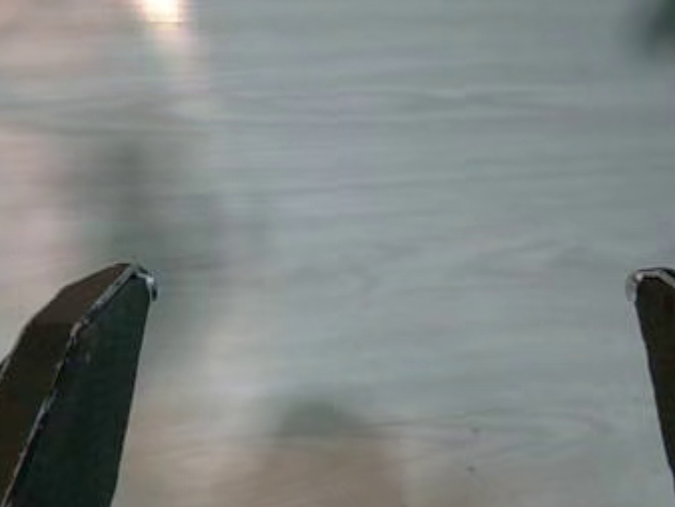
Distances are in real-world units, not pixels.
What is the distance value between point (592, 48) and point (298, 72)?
0.297m

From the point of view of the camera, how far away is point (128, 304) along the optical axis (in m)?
0.103

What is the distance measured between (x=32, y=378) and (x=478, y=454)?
0.588m

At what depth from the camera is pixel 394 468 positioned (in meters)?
0.624

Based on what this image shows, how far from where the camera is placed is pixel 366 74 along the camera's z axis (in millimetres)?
756

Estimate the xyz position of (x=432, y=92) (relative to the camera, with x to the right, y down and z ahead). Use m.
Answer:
(0.090, -0.154, 0.760)

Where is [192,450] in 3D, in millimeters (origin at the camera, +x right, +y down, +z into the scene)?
(-108, 144, 614)

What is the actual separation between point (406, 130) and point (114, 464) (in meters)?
0.670

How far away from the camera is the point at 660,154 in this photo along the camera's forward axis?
2.523 feet

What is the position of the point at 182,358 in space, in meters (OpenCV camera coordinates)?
(-0.120, 0.080, 0.636)

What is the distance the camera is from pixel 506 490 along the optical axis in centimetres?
62.7

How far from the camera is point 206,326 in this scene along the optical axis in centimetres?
64.8

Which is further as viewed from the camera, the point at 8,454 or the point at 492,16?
the point at 492,16

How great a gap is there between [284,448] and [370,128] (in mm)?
295

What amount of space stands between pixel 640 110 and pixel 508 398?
326mm

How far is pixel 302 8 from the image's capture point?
2.513 ft

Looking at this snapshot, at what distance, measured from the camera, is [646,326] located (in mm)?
109

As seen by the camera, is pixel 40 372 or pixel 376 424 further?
pixel 376 424

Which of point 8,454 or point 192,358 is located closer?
point 8,454

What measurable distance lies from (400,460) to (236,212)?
0.795ft

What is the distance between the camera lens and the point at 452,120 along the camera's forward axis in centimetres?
75.4
